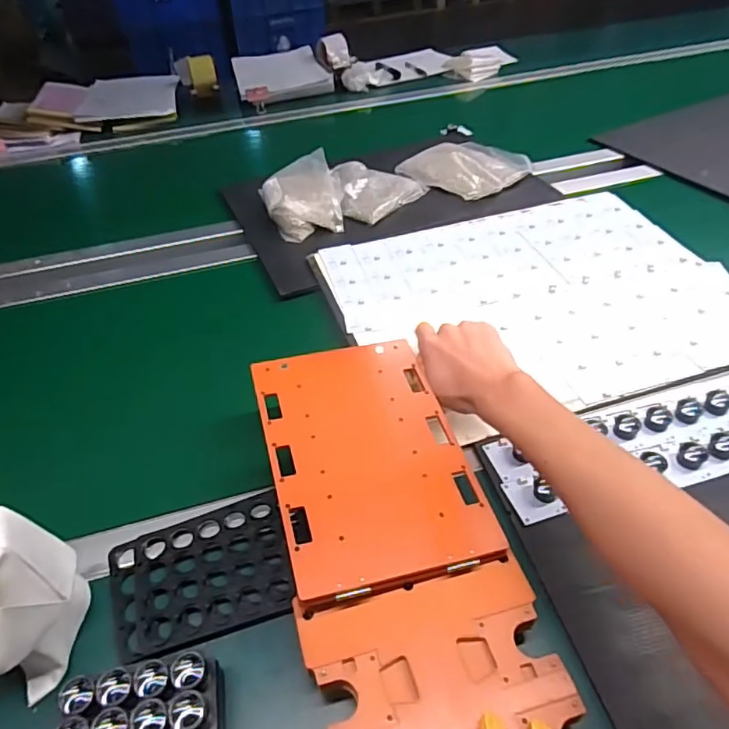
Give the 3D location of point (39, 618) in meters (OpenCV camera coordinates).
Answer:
(-0.223, 0.175, 0.362)

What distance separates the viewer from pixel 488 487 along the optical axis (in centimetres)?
49.9

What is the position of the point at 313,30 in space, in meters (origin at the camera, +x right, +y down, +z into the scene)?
(-0.217, -1.406, 2.291)

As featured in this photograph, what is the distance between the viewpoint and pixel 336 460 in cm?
45.4

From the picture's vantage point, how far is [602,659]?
407mm

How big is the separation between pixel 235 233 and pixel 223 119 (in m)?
0.507

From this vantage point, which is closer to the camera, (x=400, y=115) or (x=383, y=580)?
(x=383, y=580)

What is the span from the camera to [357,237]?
0.801m

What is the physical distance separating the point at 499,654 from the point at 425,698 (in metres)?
0.059

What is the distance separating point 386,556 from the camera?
0.401 meters

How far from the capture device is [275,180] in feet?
2.749

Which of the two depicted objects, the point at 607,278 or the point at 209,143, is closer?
the point at 607,278

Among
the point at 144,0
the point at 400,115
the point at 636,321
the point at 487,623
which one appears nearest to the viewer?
the point at 487,623

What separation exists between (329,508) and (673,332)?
1.495ft

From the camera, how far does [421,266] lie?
0.735m

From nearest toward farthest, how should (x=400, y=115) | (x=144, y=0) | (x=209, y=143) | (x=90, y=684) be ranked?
(x=90, y=684)
(x=209, y=143)
(x=400, y=115)
(x=144, y=0)

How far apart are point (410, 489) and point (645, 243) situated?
0.539 m

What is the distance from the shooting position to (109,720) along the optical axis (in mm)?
327

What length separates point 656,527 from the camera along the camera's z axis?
32.5 cm

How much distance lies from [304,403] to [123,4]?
2.247 metres

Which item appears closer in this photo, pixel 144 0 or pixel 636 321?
pixel 636 321

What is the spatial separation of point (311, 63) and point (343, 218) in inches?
28.07

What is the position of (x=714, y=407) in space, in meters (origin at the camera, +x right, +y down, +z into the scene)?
(0.338, 0.042, 0.544)
